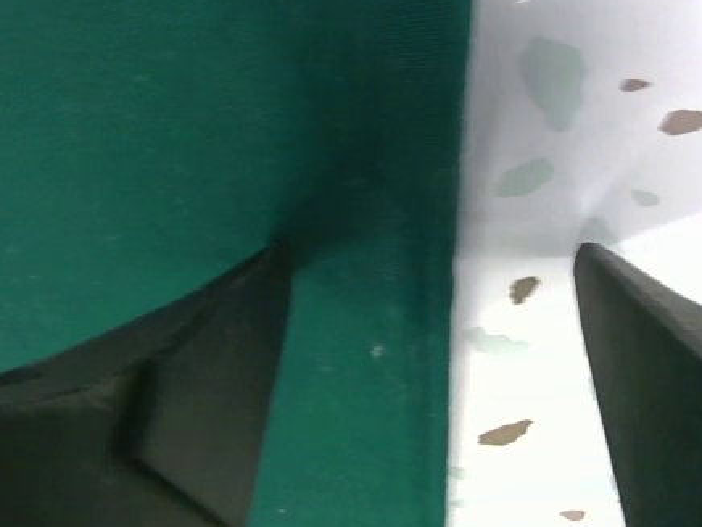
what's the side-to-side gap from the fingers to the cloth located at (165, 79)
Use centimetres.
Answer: left by 5.1 centimetres
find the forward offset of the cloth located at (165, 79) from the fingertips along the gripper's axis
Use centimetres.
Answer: 1.0 centimetres
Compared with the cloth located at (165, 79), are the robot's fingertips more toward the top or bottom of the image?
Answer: bottom
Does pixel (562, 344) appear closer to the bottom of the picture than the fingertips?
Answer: yes
